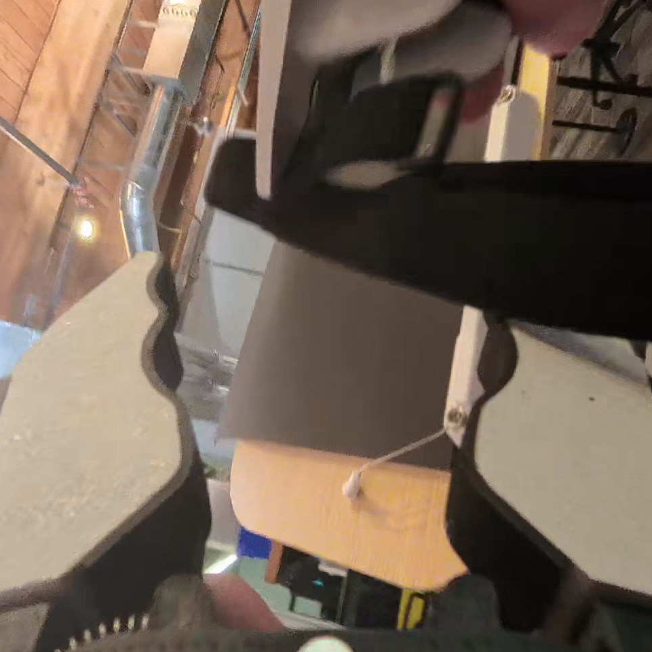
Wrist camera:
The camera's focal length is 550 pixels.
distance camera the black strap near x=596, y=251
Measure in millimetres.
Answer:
90
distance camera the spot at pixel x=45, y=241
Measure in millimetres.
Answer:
3160
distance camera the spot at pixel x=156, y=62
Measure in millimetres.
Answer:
3417
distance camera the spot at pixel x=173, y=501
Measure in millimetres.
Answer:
71
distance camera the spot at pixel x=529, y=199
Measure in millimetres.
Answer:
99
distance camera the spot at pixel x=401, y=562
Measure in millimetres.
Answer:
273
